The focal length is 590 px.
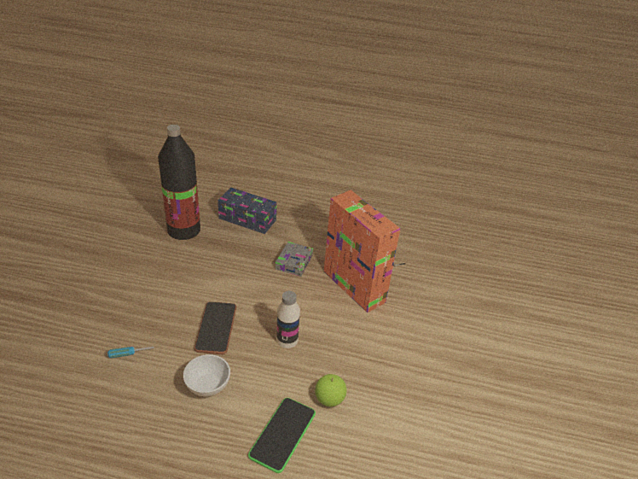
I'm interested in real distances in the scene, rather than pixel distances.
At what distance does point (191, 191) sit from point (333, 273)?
1.351 ft

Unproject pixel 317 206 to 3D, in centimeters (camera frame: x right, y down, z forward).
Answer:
(-0.4, -9.7, 172.4)

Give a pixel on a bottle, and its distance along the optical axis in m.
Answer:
(179,186), 1.463 m

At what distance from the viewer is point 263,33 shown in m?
2.69

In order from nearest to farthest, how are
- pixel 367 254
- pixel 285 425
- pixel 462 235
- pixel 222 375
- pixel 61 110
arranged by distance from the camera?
pixel 285 425 < pixel 222 375 < pixel 367 254 < pixel 462 235 < pixel 61 110

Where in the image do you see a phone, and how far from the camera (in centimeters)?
(216,328), 133.7 centimeters

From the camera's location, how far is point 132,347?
4.165 ft

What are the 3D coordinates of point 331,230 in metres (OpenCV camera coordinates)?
(0.029, -0.022, 1.410)

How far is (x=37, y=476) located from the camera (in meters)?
1.06

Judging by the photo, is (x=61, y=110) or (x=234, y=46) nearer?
(x=61, y=110)

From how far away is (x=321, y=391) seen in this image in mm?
1178

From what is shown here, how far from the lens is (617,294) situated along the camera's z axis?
1.52 meters

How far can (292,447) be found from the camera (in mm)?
1125

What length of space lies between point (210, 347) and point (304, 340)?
0.680ft

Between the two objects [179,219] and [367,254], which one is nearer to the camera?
[367,254]

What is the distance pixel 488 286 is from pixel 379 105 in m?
0.98

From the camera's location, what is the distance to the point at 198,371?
4.067ft

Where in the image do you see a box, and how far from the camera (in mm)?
(360, 249), 1339 mm

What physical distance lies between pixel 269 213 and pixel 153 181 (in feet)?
1.34

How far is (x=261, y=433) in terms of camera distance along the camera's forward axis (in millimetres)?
1146
